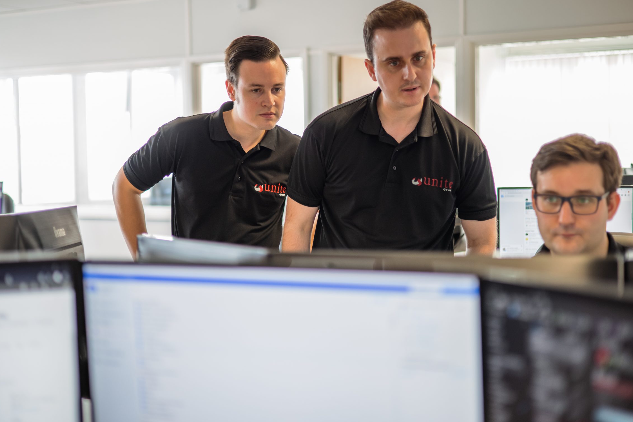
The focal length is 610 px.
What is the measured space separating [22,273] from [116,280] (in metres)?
0.14

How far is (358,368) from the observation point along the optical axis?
780 mm

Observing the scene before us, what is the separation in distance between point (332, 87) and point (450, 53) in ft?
8.44

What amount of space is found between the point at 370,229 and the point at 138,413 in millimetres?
1088

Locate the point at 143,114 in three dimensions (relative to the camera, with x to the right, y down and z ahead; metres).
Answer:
(-1.68, -0.94, 5.85)

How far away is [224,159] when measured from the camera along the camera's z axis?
2.23 meters

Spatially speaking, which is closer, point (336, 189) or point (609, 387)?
point (609, 387)

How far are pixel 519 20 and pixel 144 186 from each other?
3194 mm

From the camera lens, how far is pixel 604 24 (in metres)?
4.23

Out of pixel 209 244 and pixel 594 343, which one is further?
pixel 209 244

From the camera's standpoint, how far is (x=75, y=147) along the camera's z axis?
610cm

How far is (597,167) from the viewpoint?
1422 mm

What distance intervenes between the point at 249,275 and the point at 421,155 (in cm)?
112

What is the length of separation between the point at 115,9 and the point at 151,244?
5131 millimetres

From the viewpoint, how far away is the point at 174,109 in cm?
571

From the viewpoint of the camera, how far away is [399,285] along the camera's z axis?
749 mm

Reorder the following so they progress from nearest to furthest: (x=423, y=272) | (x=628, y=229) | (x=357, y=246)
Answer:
(x=423, y=272) < (x=357, y=246) < (x=628, y=229)

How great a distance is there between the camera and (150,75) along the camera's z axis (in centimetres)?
577

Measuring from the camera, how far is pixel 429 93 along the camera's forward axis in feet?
6.25

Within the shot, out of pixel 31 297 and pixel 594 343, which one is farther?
pixel 31 297

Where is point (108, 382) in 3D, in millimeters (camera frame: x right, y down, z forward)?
(-304, 251, 888)

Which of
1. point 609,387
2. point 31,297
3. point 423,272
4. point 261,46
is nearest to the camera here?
point 609,387

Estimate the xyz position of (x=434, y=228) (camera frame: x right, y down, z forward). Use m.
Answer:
(0.36, 0.05, 1.85)
